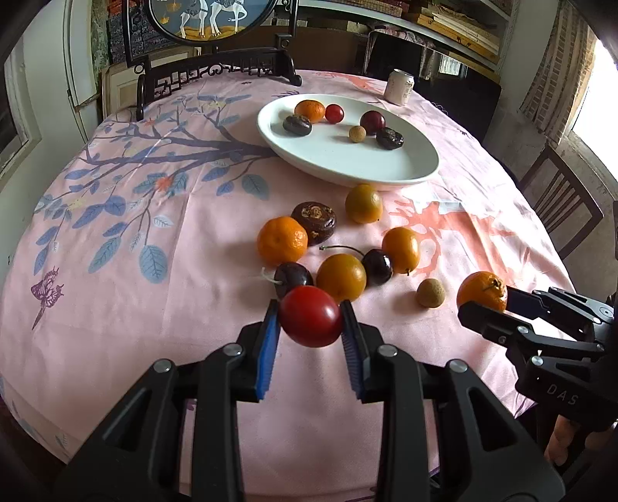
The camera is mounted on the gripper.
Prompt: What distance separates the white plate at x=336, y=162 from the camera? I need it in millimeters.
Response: About 277 mm.

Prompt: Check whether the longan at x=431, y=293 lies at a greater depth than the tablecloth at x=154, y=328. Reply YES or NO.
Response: YES.

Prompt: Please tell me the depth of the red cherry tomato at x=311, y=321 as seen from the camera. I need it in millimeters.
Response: About 102 mm.

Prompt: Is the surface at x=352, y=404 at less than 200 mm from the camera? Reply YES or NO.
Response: YES.

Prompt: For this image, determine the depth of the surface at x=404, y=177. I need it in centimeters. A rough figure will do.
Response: About 28 cm.

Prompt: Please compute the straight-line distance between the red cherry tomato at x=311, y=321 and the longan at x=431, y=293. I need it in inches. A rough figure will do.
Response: About 5 in.

